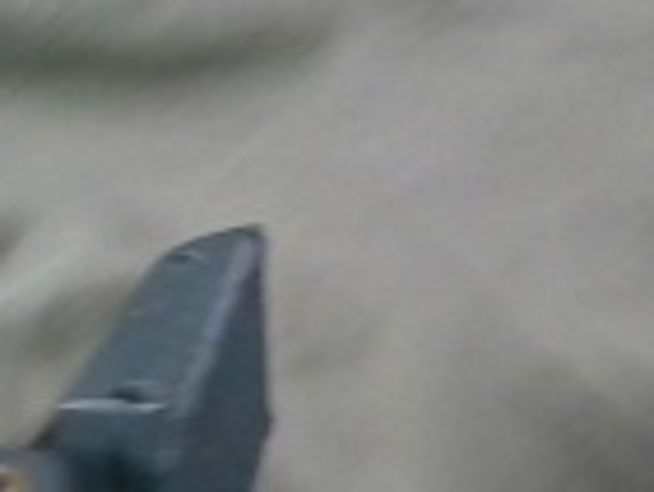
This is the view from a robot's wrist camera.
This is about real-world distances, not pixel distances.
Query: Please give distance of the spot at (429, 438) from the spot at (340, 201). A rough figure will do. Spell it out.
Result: Fifty-three millimetres
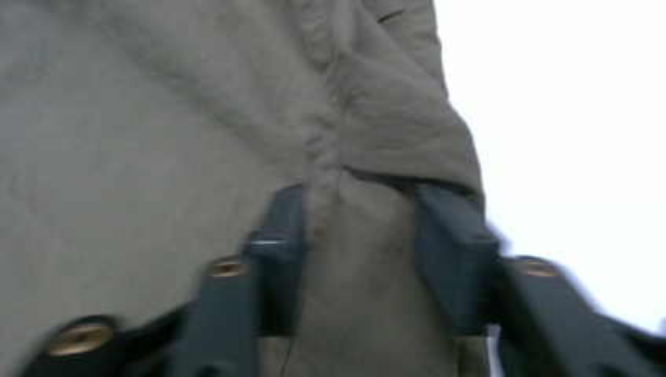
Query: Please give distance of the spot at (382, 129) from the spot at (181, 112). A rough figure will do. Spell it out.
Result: One hundred millimetres
